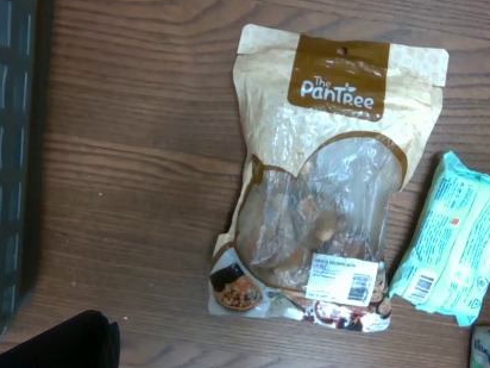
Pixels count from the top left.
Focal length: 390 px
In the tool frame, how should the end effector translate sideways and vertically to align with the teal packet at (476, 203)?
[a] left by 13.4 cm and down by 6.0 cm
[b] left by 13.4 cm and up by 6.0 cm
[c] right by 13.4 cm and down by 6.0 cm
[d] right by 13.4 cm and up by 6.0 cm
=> c
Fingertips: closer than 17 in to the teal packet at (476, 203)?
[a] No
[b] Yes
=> b
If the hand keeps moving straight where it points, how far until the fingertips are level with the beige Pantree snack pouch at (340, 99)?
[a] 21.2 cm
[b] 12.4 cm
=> a
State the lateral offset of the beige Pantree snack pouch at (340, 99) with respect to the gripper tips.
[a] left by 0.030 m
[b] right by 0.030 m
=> b
